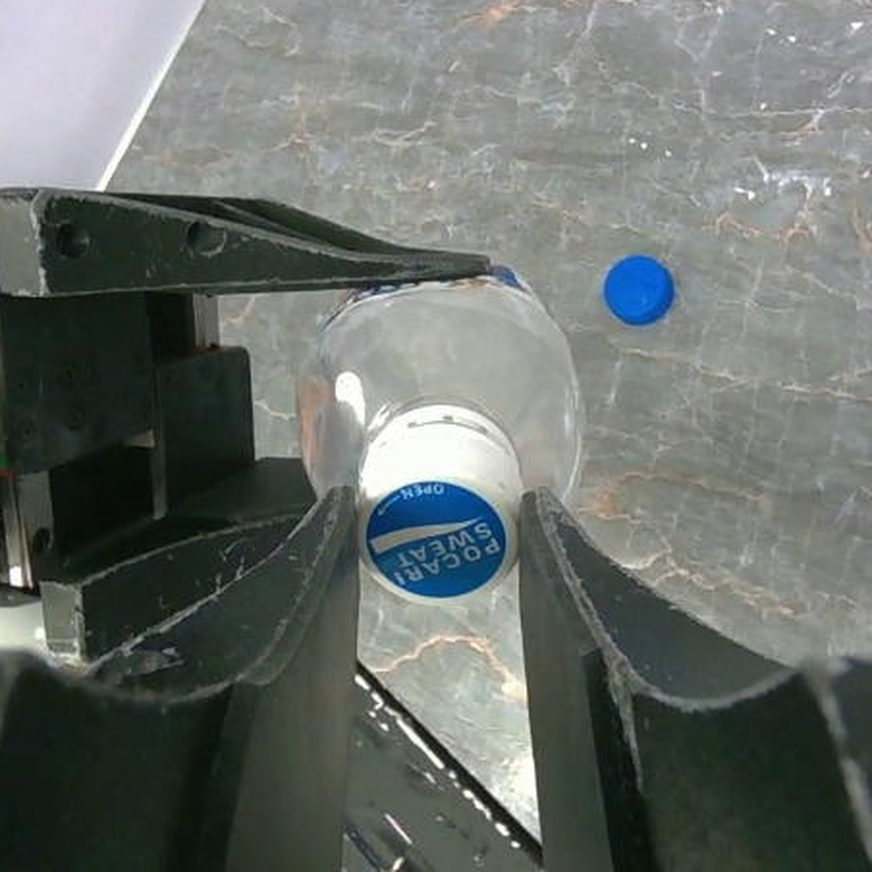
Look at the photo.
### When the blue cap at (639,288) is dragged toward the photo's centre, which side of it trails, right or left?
Right.

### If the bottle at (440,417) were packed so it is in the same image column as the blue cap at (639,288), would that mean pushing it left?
No.

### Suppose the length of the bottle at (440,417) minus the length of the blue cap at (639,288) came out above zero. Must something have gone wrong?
No.

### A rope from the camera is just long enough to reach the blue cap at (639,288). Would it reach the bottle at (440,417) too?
Yes.

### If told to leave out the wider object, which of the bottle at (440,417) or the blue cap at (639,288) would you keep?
The blue cap.

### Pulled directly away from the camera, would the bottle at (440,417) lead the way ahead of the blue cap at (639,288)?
No.

